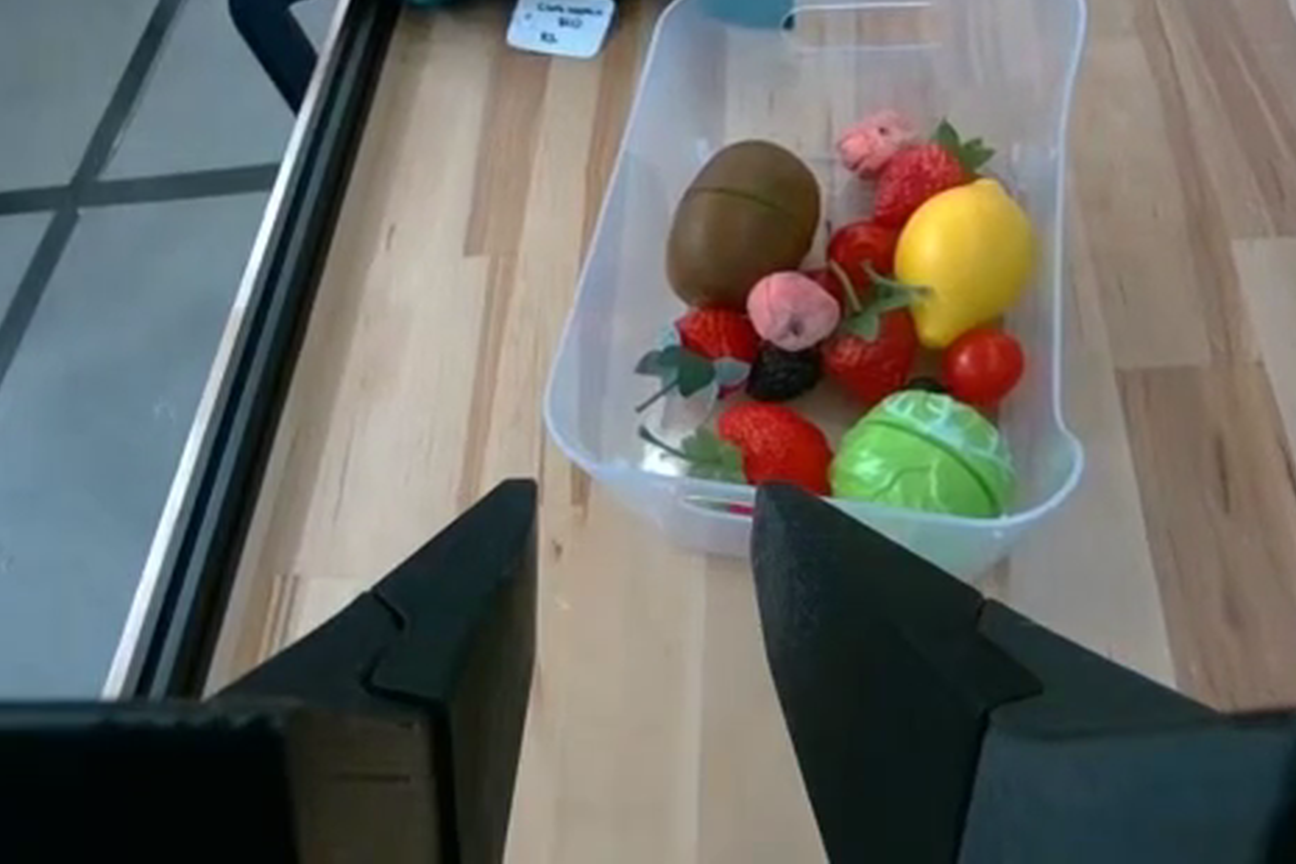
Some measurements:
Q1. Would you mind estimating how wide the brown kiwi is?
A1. 5.0cm.

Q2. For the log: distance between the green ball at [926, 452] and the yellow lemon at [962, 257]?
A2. 7.6cm.

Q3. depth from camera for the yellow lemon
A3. 28.2cm.

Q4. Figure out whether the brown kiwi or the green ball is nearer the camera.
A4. The green ball.

